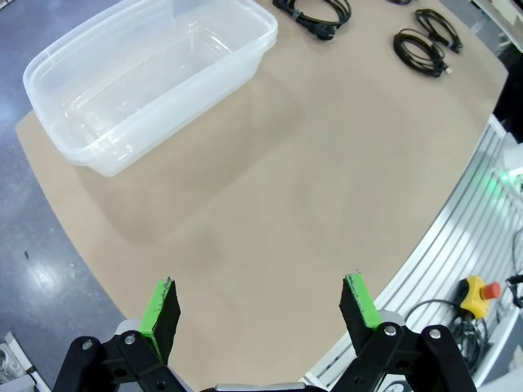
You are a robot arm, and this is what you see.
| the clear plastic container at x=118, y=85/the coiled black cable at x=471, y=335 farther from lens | The coiled black cable. |
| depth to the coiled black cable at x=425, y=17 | 0.61 meters. |
